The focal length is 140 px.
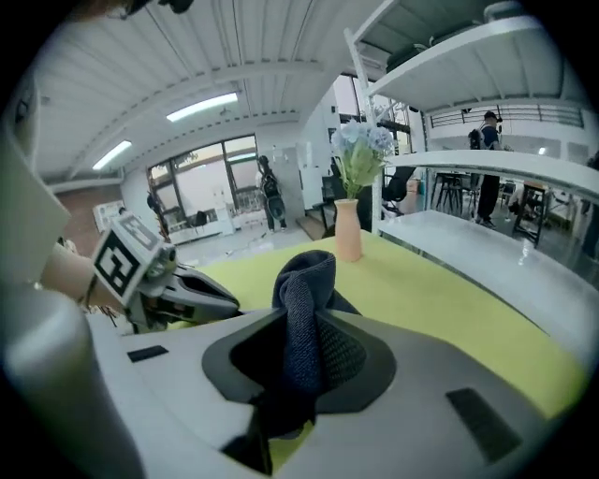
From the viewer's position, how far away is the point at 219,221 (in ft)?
11.305

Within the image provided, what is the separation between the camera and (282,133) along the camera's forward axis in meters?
3.230

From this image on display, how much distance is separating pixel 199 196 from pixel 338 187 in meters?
3.927

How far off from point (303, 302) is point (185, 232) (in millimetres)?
4791

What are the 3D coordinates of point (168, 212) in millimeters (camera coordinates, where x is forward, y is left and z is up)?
(3436, 4082, 853)

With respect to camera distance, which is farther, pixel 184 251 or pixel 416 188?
pixel 416 188

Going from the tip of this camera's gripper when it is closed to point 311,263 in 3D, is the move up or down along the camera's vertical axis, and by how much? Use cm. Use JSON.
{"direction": "up", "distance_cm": 3.3}

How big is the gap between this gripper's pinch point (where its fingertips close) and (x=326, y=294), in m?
0.030

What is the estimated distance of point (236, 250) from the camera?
2721mm

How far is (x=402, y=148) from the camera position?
424.9cm

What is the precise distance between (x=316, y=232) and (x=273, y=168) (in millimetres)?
1919

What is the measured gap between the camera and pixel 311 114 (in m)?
2.754

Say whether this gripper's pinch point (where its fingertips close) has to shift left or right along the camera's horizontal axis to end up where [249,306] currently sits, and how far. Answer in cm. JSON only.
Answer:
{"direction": "left", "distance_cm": 8.2}

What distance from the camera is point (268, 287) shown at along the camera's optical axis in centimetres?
27.6

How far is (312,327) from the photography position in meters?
0.085

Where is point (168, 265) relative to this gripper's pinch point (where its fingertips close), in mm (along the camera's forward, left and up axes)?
(46, 174, 19)

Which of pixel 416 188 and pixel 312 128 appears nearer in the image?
pixel 312 128

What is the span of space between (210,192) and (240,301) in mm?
4359

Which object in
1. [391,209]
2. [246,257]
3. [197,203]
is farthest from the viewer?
[197,203]

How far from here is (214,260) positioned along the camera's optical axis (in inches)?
96.96

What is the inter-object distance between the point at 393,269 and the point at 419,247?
501mm

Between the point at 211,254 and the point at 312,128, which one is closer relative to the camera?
the point at 211,254

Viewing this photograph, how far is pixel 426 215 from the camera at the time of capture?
0.822 meters

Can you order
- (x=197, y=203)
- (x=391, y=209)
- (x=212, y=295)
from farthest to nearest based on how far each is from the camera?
(x=197, y=203) → (x=391, y=209) → (x=212, y=295)

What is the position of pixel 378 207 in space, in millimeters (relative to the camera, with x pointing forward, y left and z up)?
(792, -483, 202)

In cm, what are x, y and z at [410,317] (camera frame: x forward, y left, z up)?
(15.1, -15.2, -10.6)

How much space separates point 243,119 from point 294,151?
164.6 centimetres
